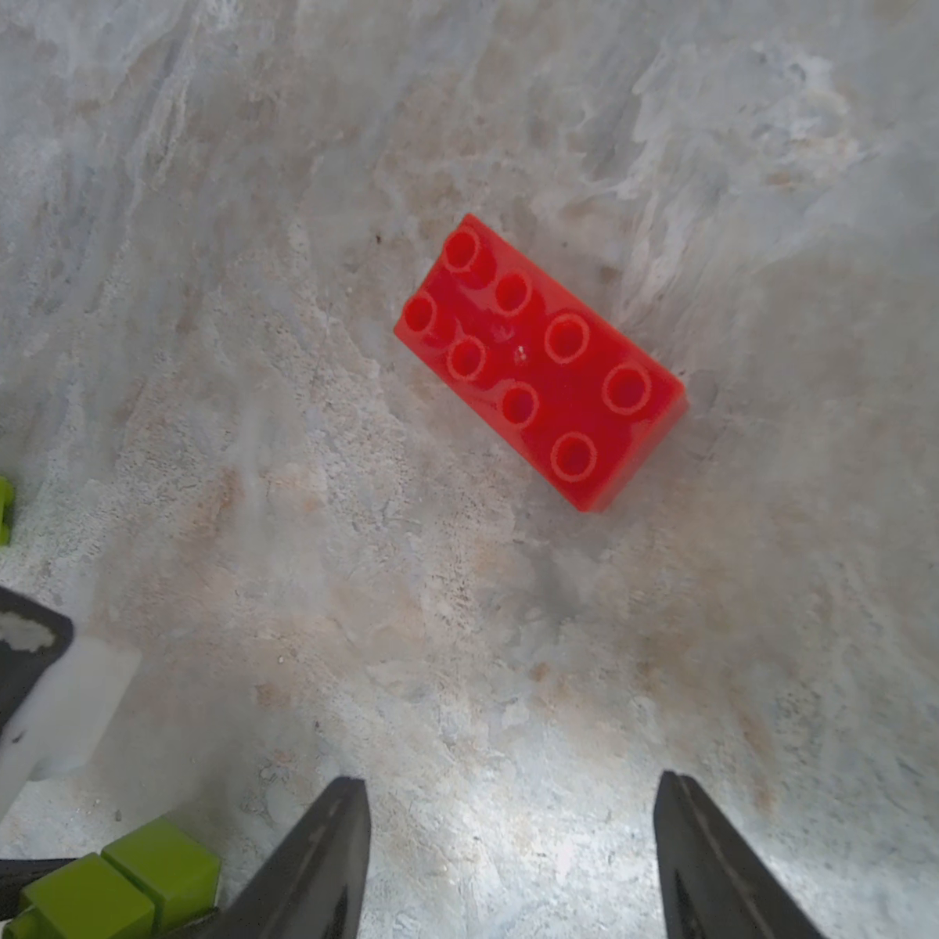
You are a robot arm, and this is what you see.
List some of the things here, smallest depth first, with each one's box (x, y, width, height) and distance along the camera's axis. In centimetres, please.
1. red toy brick: [394, 215, 293, 296]; 11.1 cm
2. lime green toy brick: [102, 818, 119, 117]; 16.7 cm

